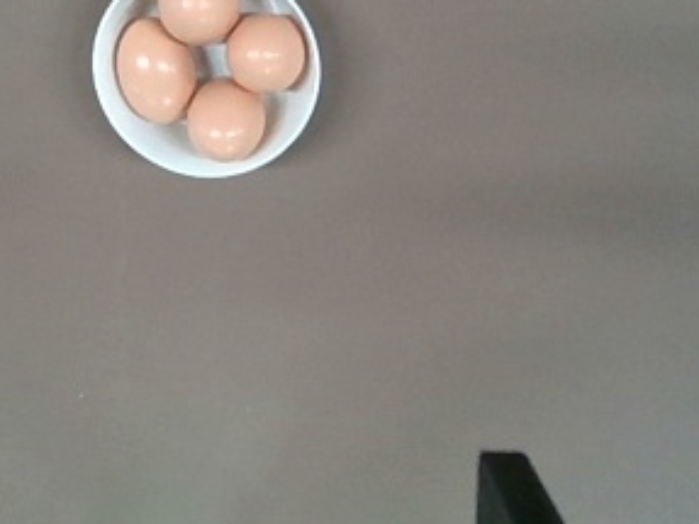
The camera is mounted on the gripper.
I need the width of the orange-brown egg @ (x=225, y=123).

I'd say 0.04 m.

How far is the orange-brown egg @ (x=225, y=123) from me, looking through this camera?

Maybe 0.49 m.

